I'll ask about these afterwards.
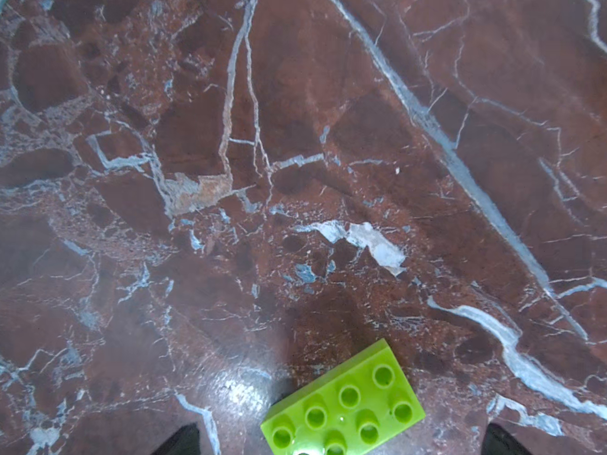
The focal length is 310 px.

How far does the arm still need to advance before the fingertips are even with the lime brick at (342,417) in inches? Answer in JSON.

{"answer_in": 1.1}

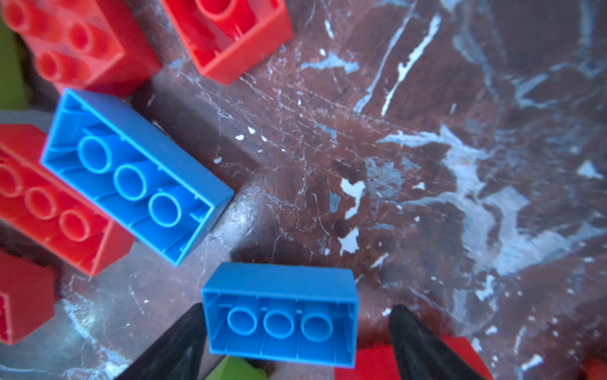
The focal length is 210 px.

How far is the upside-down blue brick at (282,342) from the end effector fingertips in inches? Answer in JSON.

{"answer_in": 0.5}

